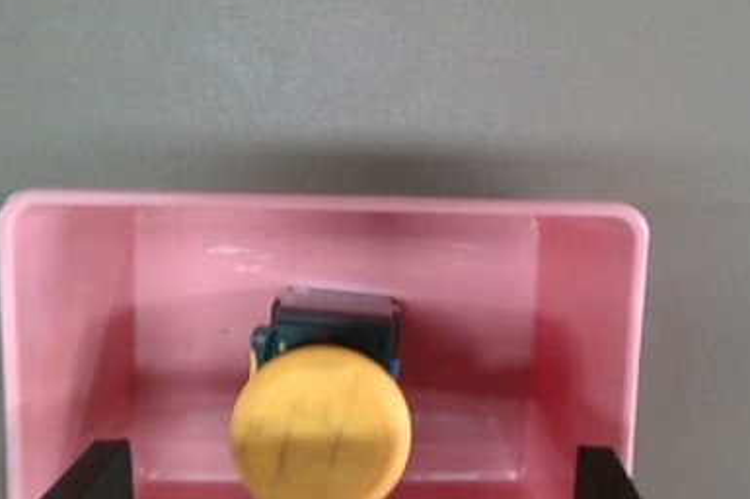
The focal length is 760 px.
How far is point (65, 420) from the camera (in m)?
0.187
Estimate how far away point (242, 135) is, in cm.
23.1
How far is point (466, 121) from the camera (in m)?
0.236
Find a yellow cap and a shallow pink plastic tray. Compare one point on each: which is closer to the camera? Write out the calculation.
Yellow cap: at (320, 416), depth ≈ 15.9 cm
Shallow pink plastic tray: at (135, 293), depth ≈ 23.2 cm
Comparison: 15.9 < 23.2
Closer to the camera: yellow cap
